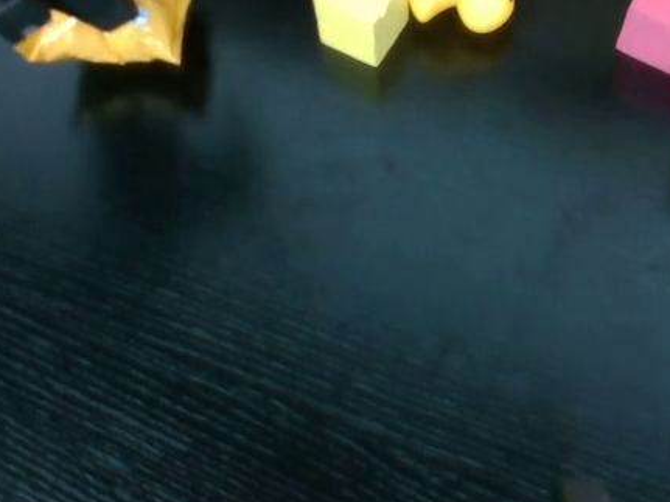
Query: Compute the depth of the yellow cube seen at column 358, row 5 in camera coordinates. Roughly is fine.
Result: 49 cm.
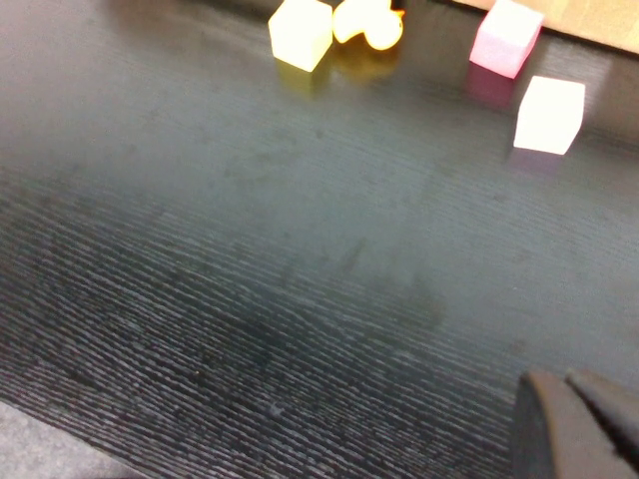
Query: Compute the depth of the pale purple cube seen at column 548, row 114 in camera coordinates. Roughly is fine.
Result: 43 cm.
